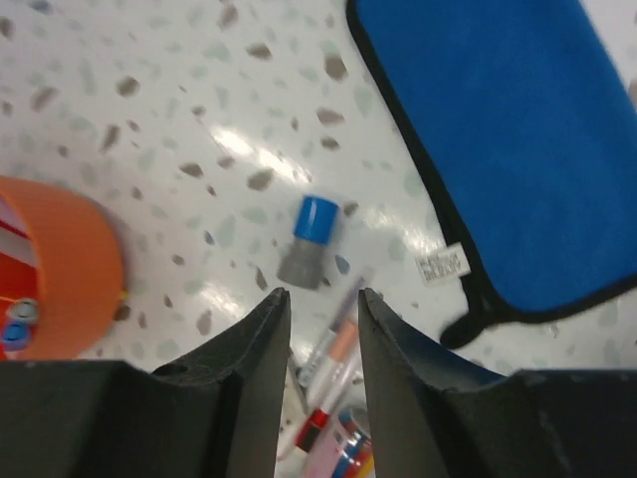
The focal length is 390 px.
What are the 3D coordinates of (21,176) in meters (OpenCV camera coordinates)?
(-0.265, -0.059, 0.336)

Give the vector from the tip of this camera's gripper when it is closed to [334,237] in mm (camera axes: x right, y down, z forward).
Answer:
(8, -24, 150)

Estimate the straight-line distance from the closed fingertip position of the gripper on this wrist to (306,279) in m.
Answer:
0.125

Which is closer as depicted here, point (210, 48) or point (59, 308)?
point (59, 308)

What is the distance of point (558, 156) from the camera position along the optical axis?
10.60 inches

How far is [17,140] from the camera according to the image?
0.336 meters

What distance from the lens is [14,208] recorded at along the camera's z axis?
228mm

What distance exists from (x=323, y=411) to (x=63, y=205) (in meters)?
0.239

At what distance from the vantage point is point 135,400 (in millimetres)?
34

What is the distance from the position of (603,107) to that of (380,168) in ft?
0.510

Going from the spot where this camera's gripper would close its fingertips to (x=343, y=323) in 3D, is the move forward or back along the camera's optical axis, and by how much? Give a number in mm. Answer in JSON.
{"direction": "forward", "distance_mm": 149}

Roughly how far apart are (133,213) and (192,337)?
113 mm

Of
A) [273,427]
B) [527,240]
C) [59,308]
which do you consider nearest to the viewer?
[273,427]

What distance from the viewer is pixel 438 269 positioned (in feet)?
0.924

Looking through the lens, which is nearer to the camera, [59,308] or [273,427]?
[273,427]

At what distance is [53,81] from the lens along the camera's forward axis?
330 millimetres

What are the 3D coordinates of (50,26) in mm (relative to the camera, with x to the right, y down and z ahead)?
(-235, -186, 330)

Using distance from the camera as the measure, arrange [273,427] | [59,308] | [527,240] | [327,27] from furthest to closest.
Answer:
[327,27] → [527,240] → [59,308] → [273,427]

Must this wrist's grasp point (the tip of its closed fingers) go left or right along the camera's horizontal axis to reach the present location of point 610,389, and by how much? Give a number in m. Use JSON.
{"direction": "right", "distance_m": 0.026}

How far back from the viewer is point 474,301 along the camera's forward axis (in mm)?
282

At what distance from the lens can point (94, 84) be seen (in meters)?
0.325

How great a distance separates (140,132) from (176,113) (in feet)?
0.115

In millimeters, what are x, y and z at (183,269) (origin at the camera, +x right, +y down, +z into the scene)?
(-115, 20, 316)

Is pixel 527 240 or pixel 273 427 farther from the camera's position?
pixel 527 240

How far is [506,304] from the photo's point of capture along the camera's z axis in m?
0.275

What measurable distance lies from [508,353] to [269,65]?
28.2 centimetres
